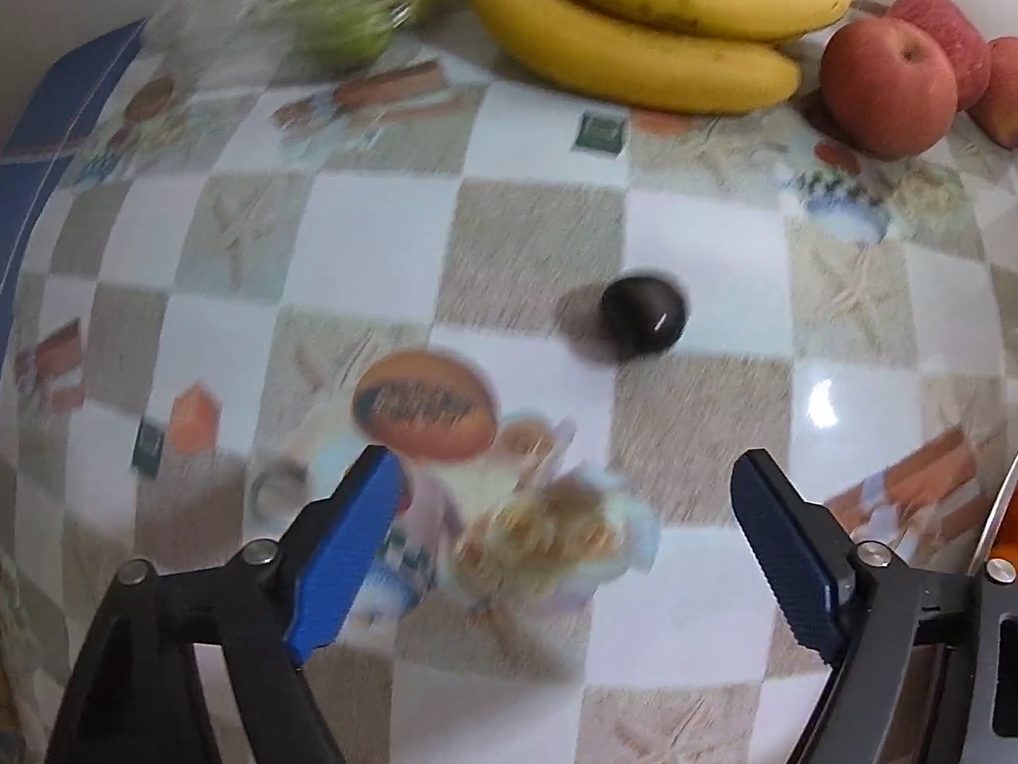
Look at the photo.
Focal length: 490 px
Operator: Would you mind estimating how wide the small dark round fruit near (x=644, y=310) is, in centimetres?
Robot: 2.7 centimetres.
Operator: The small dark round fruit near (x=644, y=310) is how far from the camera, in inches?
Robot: 6.1 inches.
